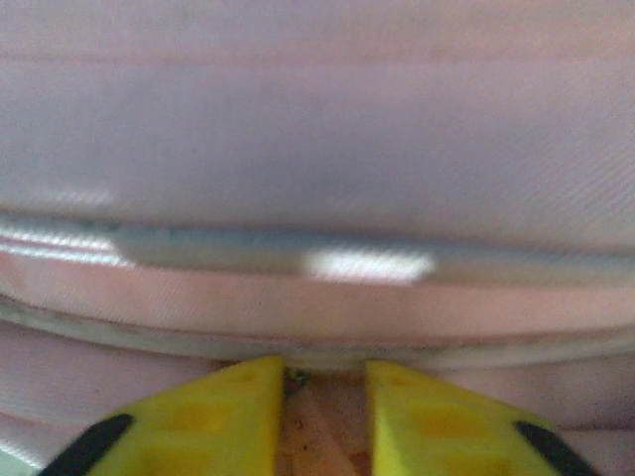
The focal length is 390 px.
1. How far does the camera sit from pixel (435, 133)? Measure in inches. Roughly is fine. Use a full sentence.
Along the camera's viewing axis, pixel (435, 133) is 3 in out.
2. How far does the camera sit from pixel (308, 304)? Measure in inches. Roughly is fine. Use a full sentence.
Along the camera's viewing axis, pixel (308, 304) is 4 in out.
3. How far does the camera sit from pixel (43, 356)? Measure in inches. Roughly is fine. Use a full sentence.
Along the camera's viewing axis, pixel (43, 356) is 4 in out.
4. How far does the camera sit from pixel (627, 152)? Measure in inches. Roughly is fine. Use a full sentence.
Along the camera's viewing axis, pixel (627, 152) is 3 in out.
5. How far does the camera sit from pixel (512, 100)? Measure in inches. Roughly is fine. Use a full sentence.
Along the camera's viewing axis, pixel (512, 100) is 3 in out.
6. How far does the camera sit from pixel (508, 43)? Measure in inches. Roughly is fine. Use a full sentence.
Along the camera's viewing axis, pixel (508, 43) is 3 in out.
